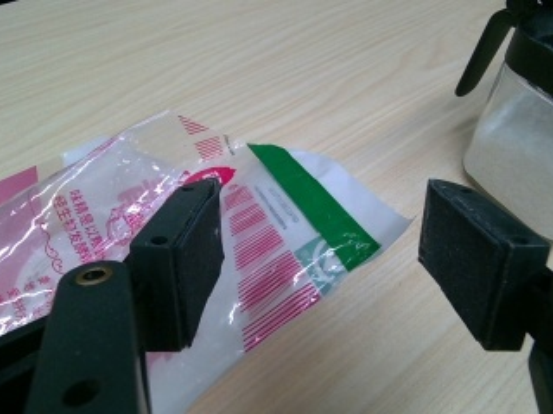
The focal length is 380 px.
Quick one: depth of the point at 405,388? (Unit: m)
0.139 m
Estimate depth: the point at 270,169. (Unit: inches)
5.2 in
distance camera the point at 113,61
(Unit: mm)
311 mm
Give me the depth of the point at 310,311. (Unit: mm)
162 mm
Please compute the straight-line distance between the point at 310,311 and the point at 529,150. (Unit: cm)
12.0 cm
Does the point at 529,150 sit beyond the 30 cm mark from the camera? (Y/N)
N
